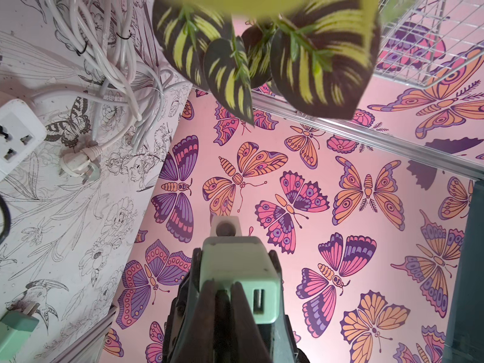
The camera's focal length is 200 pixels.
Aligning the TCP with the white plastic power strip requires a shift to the left.
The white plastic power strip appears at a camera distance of 19.1 centimetres.
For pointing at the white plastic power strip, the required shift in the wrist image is up.
